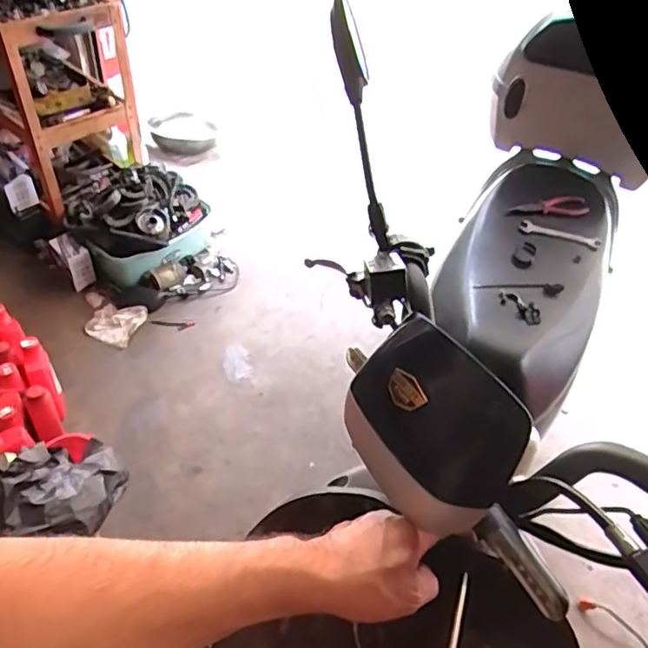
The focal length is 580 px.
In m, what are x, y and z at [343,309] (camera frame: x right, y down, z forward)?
(0.068, -0.050, 2.011)

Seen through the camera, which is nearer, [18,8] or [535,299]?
[535,299]

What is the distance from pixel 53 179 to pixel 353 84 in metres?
1.472

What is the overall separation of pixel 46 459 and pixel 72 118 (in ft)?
3.853

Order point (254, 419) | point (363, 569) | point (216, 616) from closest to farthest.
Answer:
1. point (216, 616)
2. point (363, 569)
3. point (254, 419)

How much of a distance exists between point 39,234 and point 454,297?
155.4 centimetres

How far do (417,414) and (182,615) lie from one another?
0.252 metres

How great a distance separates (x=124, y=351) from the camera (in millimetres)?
1821

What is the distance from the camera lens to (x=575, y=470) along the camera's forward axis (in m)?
0.397

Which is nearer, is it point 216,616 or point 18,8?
point 216,616

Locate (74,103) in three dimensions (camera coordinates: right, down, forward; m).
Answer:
(-0.776, -0.684, 1.809)

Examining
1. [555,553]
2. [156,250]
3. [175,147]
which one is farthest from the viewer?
[175,147]

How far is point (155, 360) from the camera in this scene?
178.9 cm

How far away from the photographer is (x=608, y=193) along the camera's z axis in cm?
126.0

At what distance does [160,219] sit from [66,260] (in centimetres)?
33.2

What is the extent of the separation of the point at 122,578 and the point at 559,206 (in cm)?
108.8

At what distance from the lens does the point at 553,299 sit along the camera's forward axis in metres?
1.035

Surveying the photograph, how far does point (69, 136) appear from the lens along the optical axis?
6.043 feet

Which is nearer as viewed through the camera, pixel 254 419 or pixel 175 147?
pixel 254 419

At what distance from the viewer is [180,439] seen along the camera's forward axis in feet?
5.290

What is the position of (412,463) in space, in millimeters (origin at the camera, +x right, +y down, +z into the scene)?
(72, 113, 472)

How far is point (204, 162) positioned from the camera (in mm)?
2670

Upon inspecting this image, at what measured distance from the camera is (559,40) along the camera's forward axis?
45.36 inches
